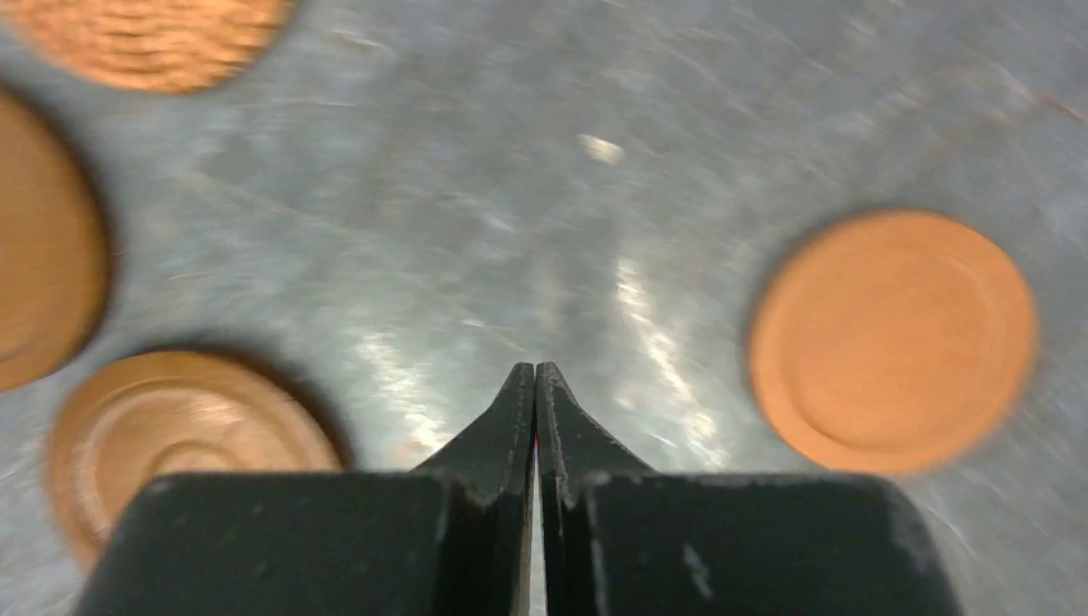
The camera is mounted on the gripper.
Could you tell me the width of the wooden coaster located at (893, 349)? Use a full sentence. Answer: To fit around the wooden coaster located at (893, 349), the fingers should spread 0.093 meters.
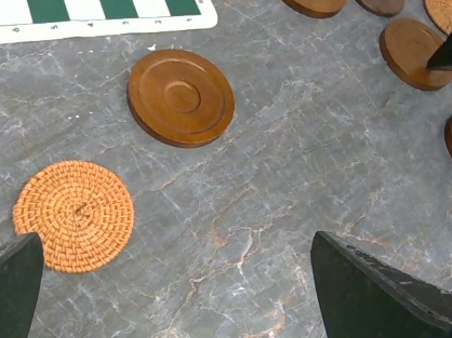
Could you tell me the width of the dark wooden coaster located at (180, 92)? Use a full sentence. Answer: To fit around the dark wooden coaster located at (180, 92), the fingers should spread 0.107 meters.
